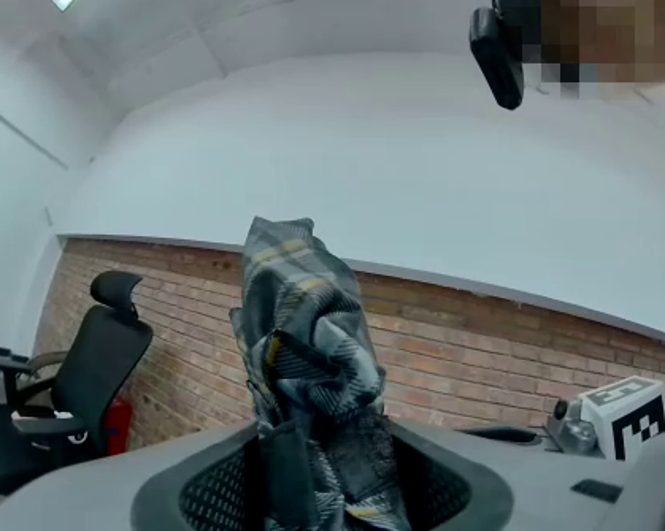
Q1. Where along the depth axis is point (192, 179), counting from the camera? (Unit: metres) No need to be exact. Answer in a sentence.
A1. Point (192, 179) sits 1.26 m from the camera.

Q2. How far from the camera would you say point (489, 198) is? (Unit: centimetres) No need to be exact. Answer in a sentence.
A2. Along the camera's viewing axis, point (489, 198) is 82 cm out.

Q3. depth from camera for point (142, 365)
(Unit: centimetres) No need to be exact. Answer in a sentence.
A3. Looking through the camera, point (142, 365) is about 101 cm away.

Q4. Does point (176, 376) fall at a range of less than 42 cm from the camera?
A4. Nope.

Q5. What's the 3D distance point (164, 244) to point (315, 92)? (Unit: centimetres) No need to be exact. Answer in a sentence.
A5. The direct distance between point (164, 244) and point (315, 92) works out to 130 cm.

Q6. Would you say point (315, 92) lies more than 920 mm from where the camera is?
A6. Yep.

